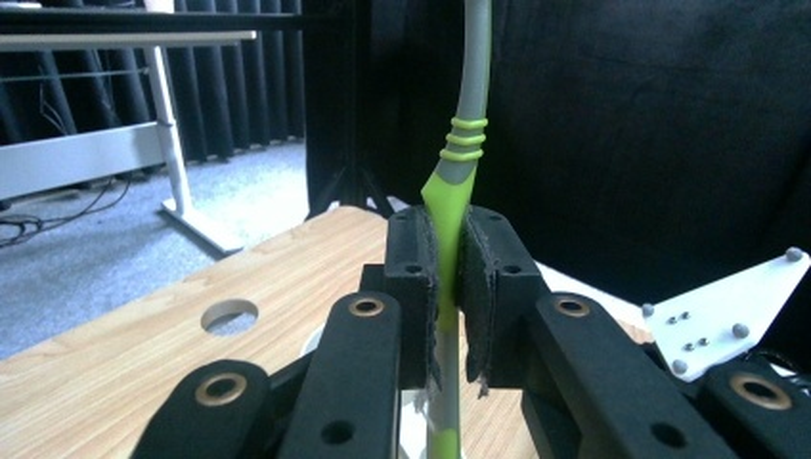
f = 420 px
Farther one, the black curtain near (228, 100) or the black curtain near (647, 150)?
the black curtain near (228, 100)
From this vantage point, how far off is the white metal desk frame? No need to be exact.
about 1282 millimetres
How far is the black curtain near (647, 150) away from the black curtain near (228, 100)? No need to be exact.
about 2030 millimetres
